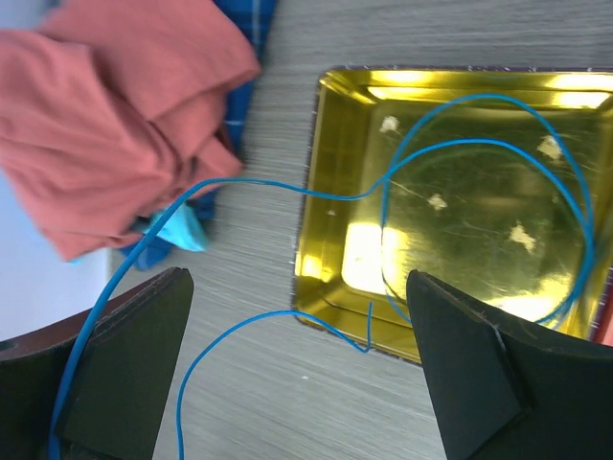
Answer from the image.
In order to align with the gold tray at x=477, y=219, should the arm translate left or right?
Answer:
right
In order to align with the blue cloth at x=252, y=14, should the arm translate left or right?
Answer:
left
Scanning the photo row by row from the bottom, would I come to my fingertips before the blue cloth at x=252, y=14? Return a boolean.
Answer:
true
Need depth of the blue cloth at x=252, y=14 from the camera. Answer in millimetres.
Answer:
284 mm
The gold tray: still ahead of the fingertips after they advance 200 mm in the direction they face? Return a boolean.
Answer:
false
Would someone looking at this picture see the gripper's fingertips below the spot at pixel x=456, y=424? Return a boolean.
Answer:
false
